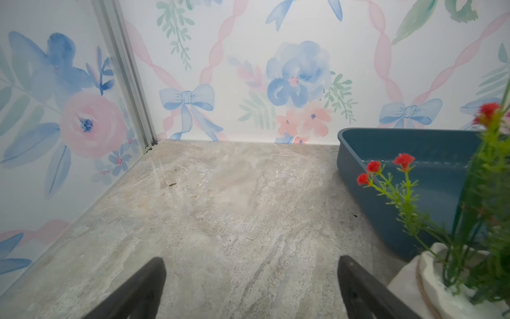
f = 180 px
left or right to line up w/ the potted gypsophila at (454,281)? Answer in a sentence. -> The potted gypsophila at (454,281) is positioned to the gripper's right.
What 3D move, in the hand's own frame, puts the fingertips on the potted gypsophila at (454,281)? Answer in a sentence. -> In the end effector's own frame, reaching the potted gypsophila at (454,281) takes a move of 15.0 centimeters right, 4.5 centimeters down and 1.8 centimeters forward.
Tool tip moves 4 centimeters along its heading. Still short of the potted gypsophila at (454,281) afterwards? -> nope
